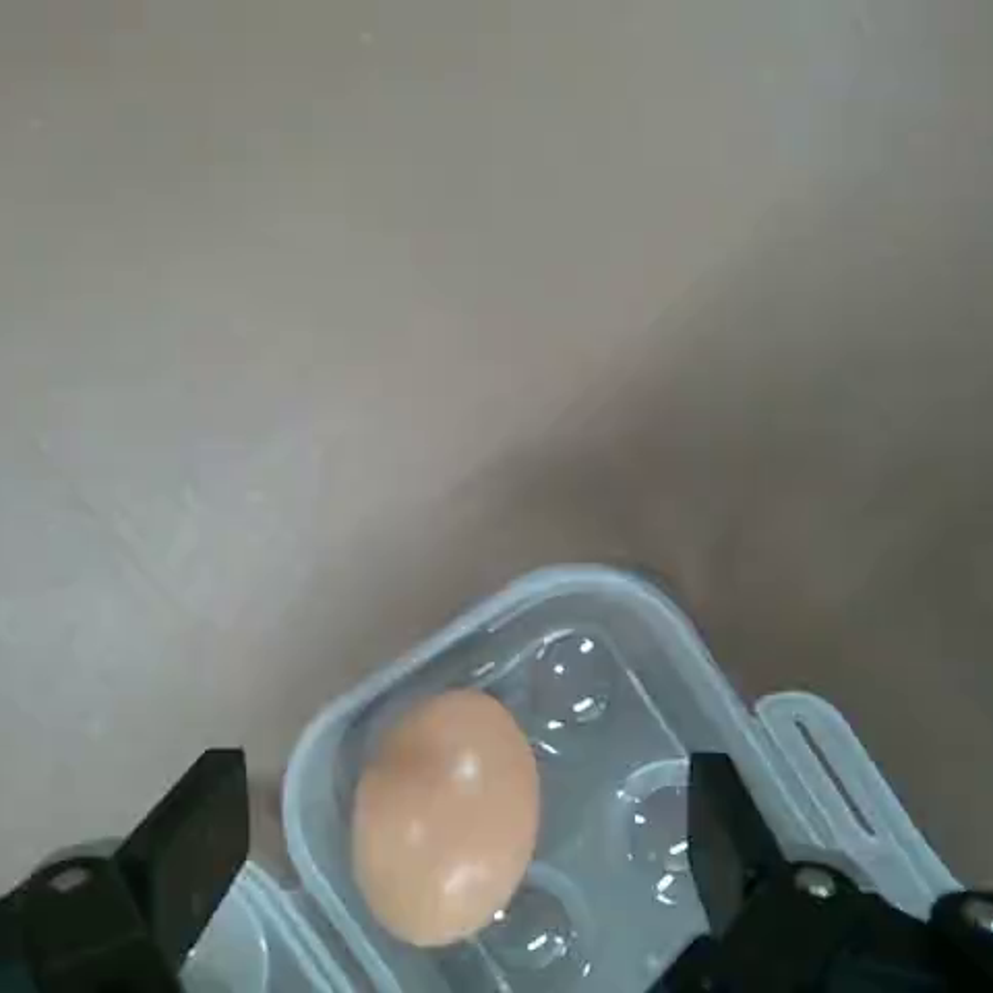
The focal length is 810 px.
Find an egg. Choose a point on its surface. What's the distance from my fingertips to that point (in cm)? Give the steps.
Where the fingertips would meet: at (471, 768), depth ≈ 15.6 cm
Egg: at (443, 818), depth ≈ 17.6 cm
Ahead = object depth - fingertip depth = 17.6 - 15.6 = 2.0 cm
Right of the fingertips ≈ -0.7 cm
Down from the fingertips ≈ 1.7 cm
Total distance = sqrt(ahead^2 + right^2 + down^2) = sqrt(2.0^2 + (-0.7)^2 + 1.7^2) = 2.7 cm
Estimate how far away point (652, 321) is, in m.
0.207
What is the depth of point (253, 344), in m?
0.206
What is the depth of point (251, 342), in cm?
20.6
